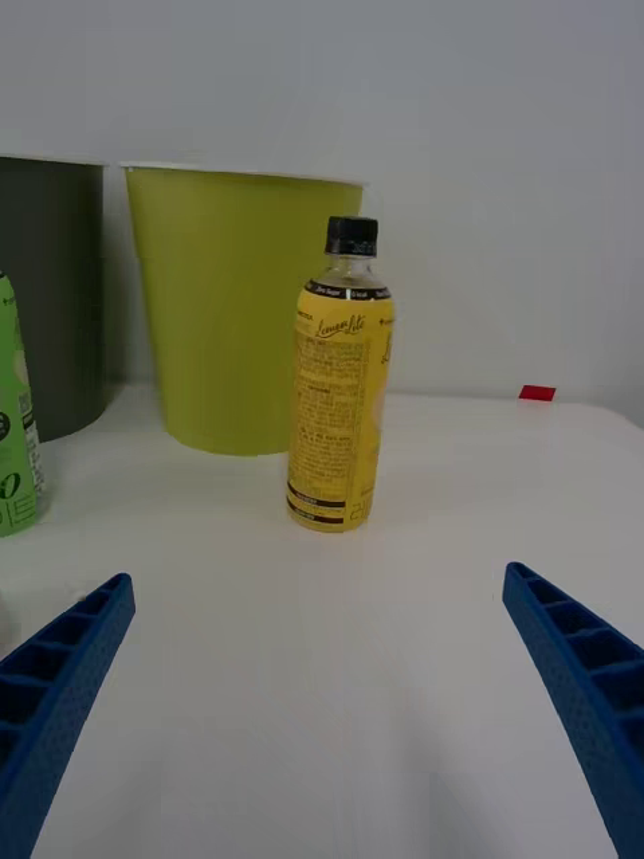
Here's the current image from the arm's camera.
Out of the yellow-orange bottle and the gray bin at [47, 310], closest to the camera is the yellow-orange bottle.
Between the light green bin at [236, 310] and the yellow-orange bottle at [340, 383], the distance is 13.0 centimetres.
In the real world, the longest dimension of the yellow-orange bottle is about 20.4 centimetres.
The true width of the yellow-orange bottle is 5.9 centimetres.
